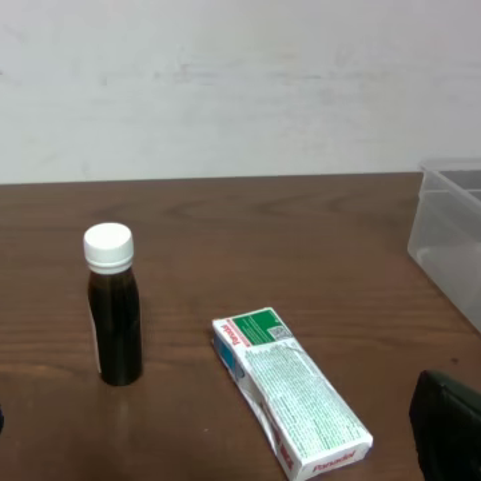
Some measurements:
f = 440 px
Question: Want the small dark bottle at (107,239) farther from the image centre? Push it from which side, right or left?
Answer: right

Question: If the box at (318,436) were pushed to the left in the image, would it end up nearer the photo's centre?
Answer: yes

